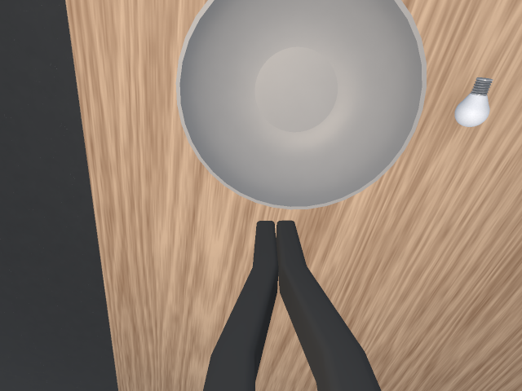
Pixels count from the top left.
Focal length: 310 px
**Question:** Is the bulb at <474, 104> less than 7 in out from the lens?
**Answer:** No.

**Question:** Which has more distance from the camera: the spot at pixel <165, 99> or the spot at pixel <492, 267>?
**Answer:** The spot at pixel <492, 267>.

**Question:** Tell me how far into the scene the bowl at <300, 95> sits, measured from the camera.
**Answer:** Roughly 10.6 in.

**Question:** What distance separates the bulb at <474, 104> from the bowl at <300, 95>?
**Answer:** Roughly 5.5 in.

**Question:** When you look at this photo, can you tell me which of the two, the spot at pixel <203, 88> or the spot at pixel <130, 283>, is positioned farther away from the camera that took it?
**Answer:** The spot at pixel <130, 283>.

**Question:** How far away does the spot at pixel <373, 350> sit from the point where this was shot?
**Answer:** Roughly 17.3 in.

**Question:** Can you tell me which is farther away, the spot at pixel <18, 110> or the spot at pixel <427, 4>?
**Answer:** The spot at pixel <18, 110>.

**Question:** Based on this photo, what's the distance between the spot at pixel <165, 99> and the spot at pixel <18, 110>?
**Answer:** Roughly 38.7 in.

